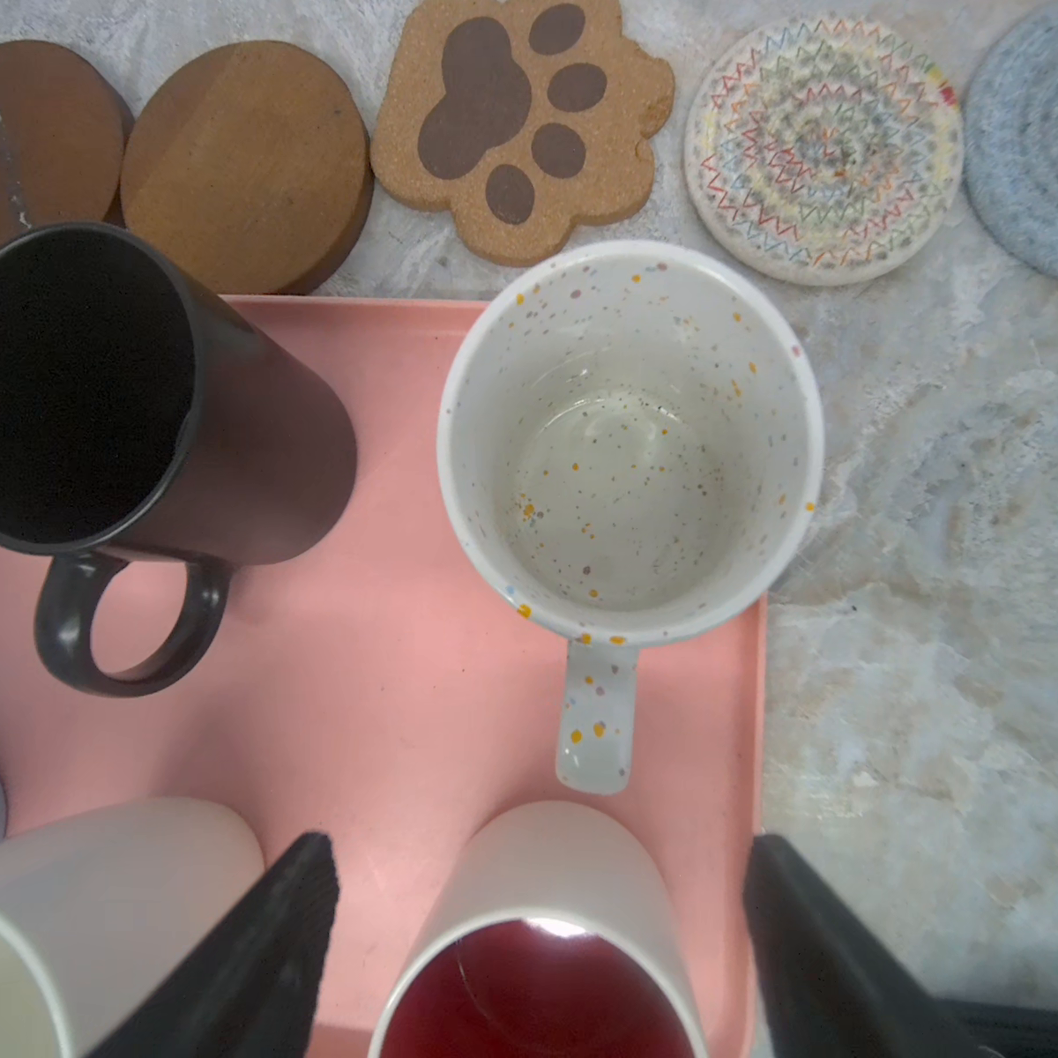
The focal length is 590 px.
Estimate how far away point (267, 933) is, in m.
0.071
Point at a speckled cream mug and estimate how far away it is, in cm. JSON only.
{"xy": [628, 424], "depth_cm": 22.6}
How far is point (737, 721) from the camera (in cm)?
21.7
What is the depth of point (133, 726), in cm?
24.2
